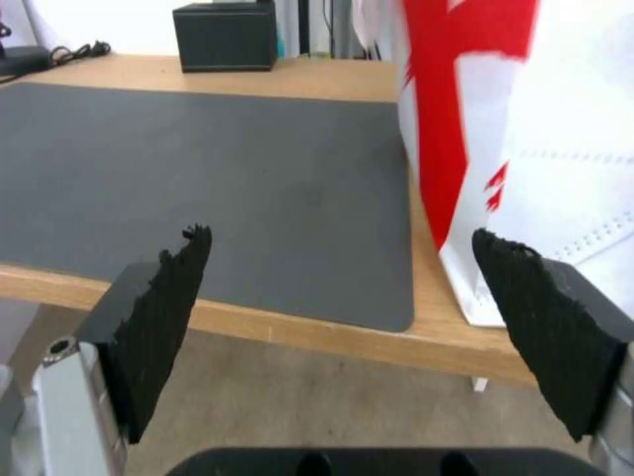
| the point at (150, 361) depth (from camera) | 8.7cm |
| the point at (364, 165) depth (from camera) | 41.4cm |
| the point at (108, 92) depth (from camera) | 62.6cm |
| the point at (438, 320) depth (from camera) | 25.0cm |
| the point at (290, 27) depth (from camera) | 134.9cm |
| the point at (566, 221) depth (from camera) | 20.3cm |
